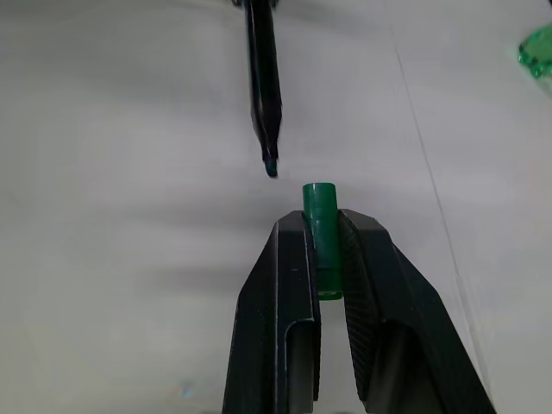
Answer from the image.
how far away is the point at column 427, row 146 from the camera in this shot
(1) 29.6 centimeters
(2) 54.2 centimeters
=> 1
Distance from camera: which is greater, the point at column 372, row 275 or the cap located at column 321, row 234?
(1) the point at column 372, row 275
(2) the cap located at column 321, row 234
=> 2
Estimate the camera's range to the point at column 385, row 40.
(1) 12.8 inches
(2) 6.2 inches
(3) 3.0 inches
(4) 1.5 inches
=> 1
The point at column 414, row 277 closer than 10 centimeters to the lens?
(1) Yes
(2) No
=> 1
